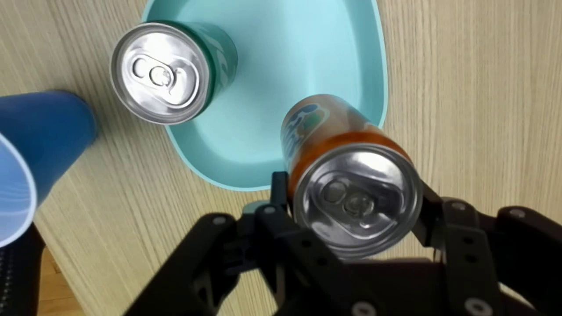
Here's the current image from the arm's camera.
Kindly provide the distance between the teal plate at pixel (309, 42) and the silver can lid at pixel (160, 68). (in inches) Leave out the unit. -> 5.7
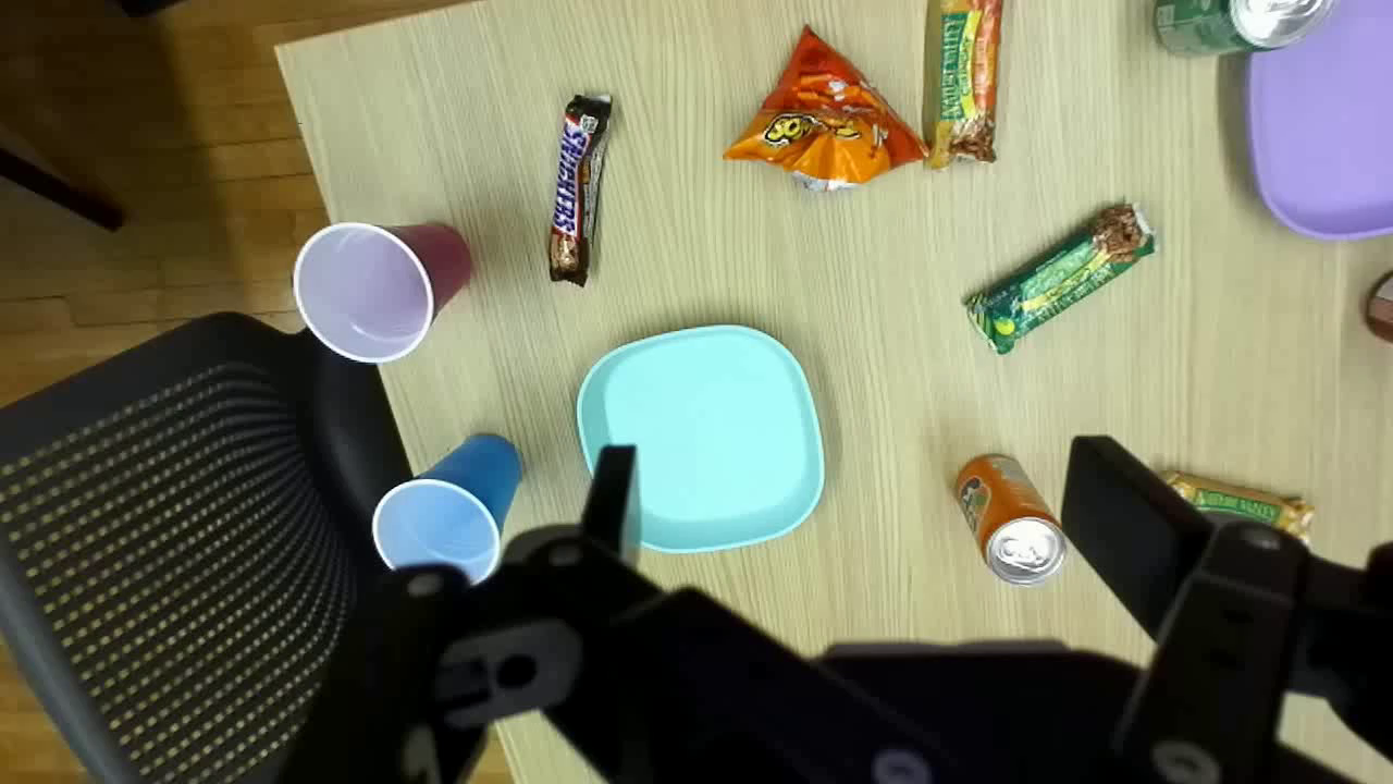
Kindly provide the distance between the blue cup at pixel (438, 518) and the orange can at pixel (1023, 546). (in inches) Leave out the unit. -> 16.4
